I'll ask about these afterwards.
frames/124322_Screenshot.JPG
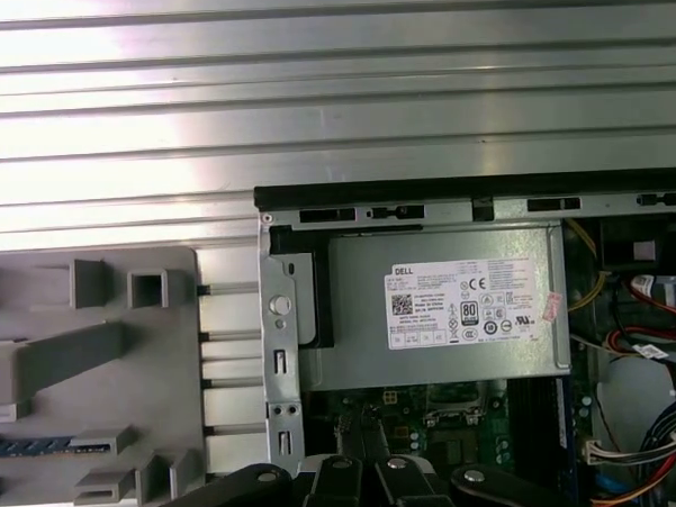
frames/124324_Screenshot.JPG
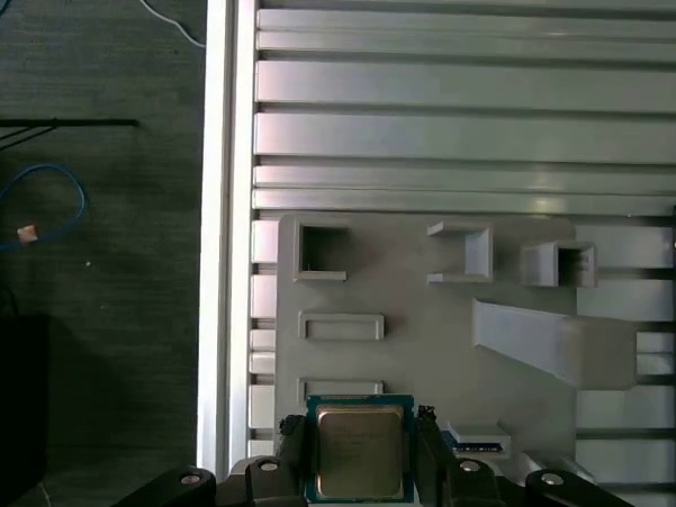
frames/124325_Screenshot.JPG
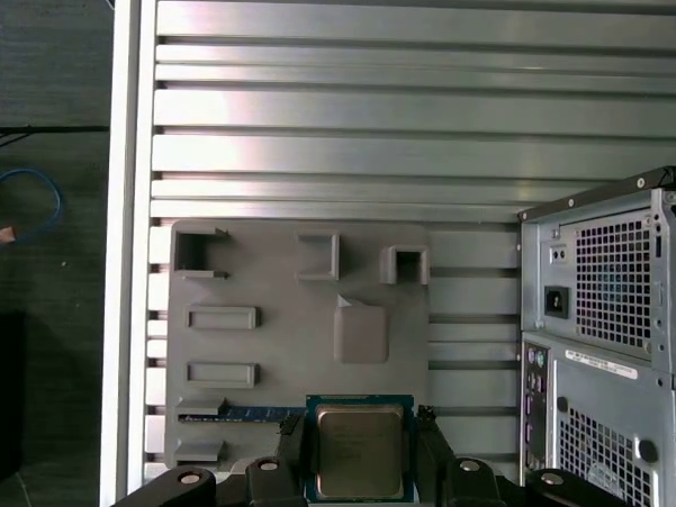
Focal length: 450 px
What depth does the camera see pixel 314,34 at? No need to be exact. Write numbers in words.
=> Three hundred ninety-two millimetres.
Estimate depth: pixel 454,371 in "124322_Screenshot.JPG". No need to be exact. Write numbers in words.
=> Two hundred twenty-five millimetres.
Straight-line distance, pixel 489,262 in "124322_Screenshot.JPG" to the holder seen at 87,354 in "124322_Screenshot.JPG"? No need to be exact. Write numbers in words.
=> Two hundred seventy-nine millimetres.
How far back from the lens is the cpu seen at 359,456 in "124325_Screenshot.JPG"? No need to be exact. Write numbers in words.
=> One hundred fifty millimetres.
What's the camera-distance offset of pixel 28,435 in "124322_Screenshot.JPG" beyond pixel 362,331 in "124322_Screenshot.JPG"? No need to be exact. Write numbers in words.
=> One hundred thirty-eight millimetres.
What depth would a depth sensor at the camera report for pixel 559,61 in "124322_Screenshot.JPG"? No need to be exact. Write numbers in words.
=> Three hundred ninety-seven millimetres.
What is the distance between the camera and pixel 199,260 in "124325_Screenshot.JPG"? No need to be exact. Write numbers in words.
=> Three hundred seventy-three millimetres.
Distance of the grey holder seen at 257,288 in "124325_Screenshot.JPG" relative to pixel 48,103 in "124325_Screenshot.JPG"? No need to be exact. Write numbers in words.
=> One thousand two hundred thirty-five millimetres.
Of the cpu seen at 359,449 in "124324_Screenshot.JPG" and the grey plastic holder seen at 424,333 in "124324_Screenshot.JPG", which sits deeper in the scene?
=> The grey plastic holder.
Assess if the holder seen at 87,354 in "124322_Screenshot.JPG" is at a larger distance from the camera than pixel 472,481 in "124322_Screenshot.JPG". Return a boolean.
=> True
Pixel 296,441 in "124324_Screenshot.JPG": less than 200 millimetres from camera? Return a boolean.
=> True
